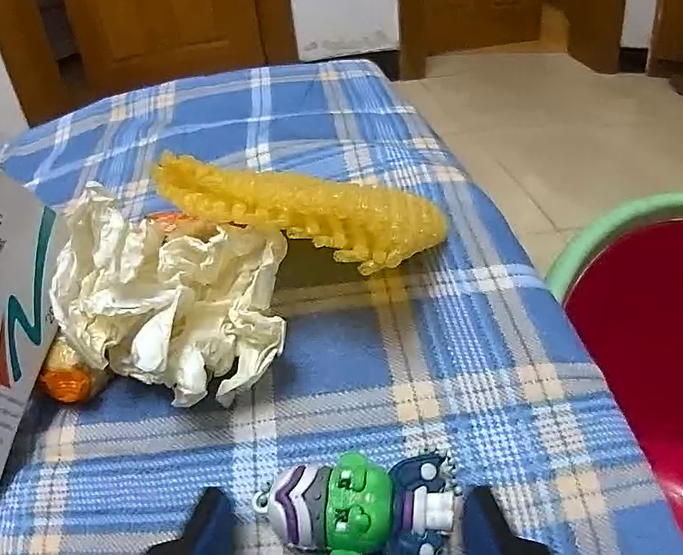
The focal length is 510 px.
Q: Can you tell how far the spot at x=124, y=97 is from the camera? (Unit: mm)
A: That's 344 millimetres.
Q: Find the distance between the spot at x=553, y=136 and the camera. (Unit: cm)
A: Approximately 141.7 centimetres.
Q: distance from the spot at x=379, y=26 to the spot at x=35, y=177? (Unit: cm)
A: I get 161.4 centimetres.
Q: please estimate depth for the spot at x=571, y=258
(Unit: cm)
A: Roughly 20.9 centimetres from the viewpoint.
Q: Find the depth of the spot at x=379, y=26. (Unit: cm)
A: Somewhere near 164.2 centimetres.
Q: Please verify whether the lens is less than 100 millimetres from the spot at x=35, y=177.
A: no
